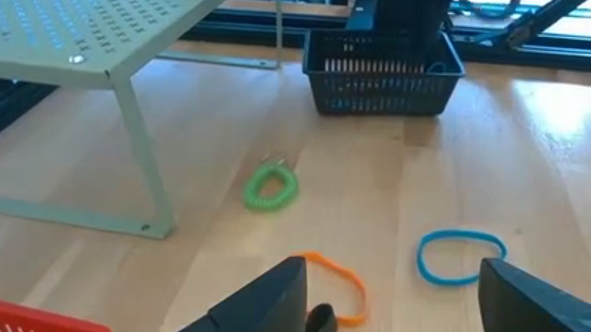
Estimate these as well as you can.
Q1. Give me the range from the camera to point [218, 270]. I need it in centimeters.
A1. 32 centimetres

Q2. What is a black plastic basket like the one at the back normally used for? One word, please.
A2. Storage

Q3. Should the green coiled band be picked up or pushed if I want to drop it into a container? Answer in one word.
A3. Picked

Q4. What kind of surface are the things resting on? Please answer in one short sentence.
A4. They are resting on a smooth, light-coloured wooden surface.

